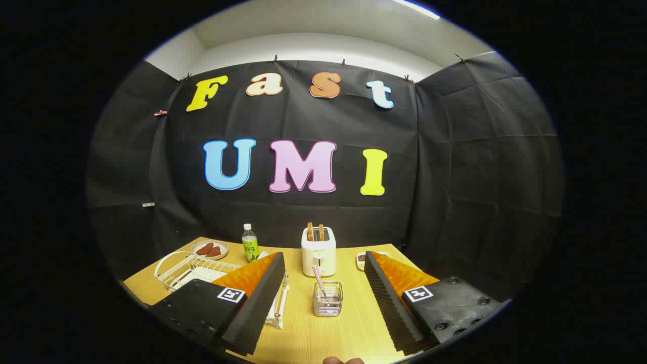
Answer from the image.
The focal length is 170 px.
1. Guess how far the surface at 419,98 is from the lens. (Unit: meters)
0.865
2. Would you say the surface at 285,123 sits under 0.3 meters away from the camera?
no
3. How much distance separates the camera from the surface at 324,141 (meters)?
0.820
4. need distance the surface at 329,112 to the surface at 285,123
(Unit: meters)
0.245
